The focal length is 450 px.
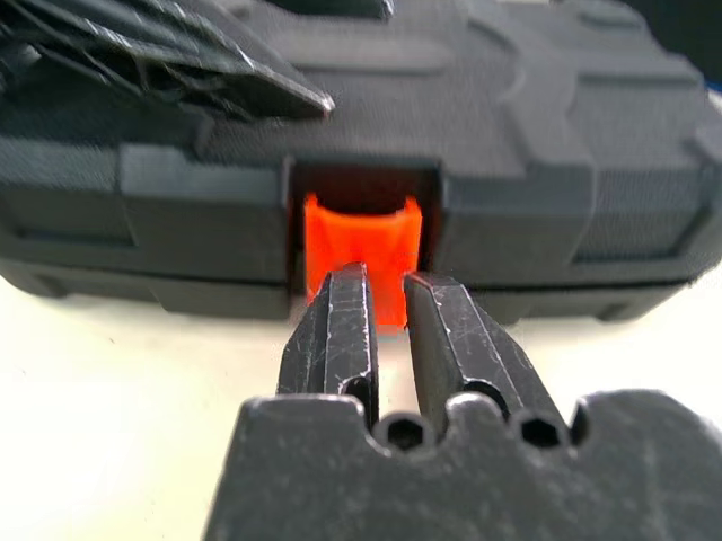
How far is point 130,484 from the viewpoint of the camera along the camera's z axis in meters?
0.115

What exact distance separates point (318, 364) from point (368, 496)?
23 mm

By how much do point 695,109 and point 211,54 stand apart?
0.463 feet

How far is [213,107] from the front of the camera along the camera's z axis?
0.107 metres

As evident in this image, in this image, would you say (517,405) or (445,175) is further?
(445,175)

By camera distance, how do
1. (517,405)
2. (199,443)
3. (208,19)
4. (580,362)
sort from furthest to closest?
1. (580,362)
2. (199,443)
3. (208,19)
4. (517,405)

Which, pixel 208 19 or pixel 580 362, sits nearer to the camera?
pixel 208 19

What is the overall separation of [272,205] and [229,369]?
2.41 inches

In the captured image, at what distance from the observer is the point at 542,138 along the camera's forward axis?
117 mm

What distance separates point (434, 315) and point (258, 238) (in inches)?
2.00

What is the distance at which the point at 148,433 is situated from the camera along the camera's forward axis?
0.124m

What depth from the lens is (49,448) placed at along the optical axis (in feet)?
0.389

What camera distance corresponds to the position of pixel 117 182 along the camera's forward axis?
0.103 meters

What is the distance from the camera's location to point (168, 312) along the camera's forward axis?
0.148 metres

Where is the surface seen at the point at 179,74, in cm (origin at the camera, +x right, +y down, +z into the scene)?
(-3.9, -4.2, 9.9)

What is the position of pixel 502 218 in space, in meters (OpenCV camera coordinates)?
(0.036, -0.011, 0.109)

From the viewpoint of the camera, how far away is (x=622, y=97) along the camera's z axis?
13.7 centimetres

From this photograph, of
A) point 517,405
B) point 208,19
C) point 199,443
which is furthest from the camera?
point 199,443

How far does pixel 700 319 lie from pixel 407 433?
0.163 meters

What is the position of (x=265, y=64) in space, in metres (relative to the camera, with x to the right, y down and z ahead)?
(-0.020, -0.043, 0.096)

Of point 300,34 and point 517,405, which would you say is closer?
point 517,405

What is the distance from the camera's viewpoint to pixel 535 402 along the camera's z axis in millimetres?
63
